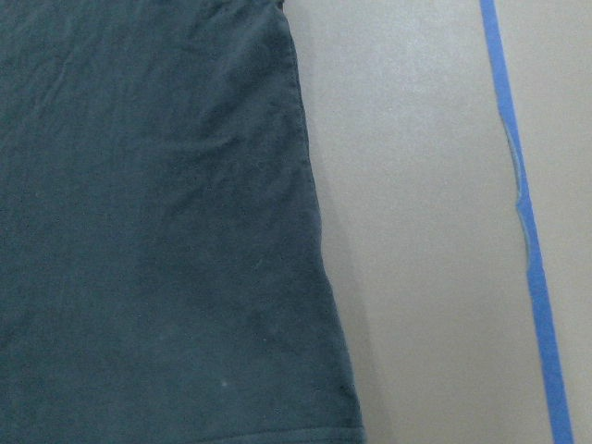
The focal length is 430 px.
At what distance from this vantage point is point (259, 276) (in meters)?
0.256

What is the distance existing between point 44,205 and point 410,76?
265 mm

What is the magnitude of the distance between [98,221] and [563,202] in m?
0.291

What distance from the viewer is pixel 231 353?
0.246 metres

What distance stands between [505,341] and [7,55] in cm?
41.1

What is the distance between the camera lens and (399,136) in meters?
0.278

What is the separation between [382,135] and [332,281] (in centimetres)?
10.2

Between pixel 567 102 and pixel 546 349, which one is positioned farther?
pixel 567 102

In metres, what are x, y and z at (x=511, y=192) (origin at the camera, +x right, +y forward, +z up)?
(0.129, 0.258, 0.017)

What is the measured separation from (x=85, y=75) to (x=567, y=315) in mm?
359

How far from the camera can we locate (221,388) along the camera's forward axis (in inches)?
9.49

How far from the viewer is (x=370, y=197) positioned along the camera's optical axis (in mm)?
268

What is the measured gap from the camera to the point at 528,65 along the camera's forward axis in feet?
0.926

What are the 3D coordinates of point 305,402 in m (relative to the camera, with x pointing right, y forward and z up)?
(0.005, 0.230, -0.098)

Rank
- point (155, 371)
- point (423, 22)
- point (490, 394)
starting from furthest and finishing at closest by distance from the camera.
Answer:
point (423, 22), point (155, 371), point (490, 394)

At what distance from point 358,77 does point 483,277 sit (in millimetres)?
155

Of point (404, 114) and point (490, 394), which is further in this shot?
point (404, 114)

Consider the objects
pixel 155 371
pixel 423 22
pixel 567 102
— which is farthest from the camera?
pixel 423 22

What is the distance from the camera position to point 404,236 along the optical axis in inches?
10.14

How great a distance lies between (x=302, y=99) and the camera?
29.6 cm

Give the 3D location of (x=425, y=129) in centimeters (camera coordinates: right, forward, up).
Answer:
(8.3, 27.7, 5.9)

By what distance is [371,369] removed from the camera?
237 millimetres

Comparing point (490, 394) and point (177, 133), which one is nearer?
point (490, 394)
